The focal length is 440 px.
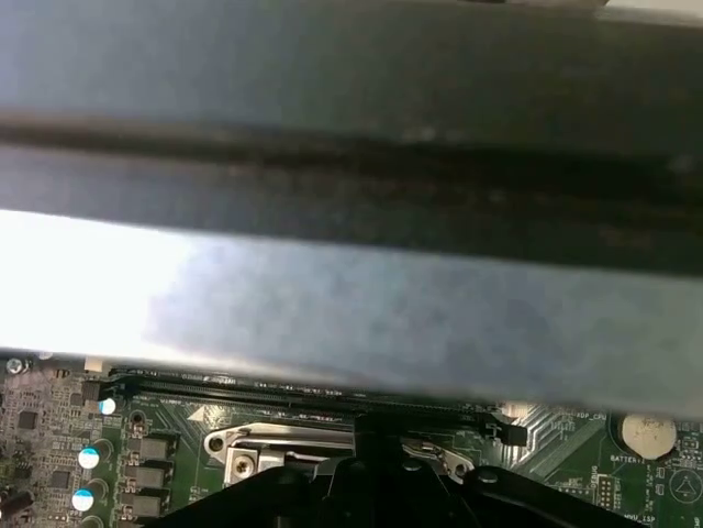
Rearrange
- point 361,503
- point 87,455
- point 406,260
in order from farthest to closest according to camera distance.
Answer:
1. point 87,455
2. point 361,503
3. point 406,260

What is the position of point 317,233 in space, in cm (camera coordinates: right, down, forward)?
(-0.4, -0.4, 5.3)

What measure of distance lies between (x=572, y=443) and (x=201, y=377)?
14.6 cm

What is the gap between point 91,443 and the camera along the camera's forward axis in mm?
168

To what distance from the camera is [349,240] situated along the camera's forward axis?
0.174ft

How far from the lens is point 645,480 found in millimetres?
165

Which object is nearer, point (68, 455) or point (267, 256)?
point (267, 256)

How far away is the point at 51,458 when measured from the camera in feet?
0.553

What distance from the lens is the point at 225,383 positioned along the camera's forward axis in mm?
169

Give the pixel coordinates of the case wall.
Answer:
[363,308]

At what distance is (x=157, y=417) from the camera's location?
16.9 cm

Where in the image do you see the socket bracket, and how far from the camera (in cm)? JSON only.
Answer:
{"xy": [287, 443], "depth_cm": 16.4}

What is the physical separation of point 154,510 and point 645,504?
18.5 cm

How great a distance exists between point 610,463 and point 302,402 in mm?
121

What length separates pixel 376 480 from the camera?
0.099 meters

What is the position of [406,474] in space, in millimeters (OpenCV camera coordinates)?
(14, 49, 104)

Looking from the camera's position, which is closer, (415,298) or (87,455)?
(415,298)

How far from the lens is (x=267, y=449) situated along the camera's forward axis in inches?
6.43

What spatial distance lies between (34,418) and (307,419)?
0.354 feet
